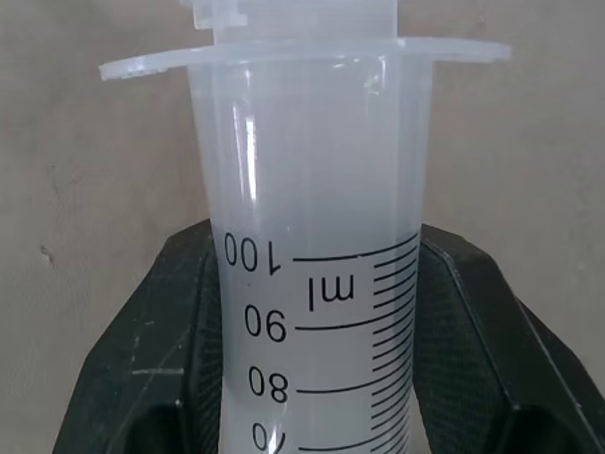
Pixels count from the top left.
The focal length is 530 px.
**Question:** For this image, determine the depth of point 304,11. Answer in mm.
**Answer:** 71mm.

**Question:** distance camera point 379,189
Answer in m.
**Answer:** 0.074m.

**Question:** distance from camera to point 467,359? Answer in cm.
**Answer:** 6.8cm.

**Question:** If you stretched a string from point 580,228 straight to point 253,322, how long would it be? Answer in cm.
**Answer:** 11.0cm.

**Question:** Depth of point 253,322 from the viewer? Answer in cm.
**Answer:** 7.9cm.

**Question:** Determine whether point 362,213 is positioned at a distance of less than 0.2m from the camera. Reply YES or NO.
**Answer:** YES.

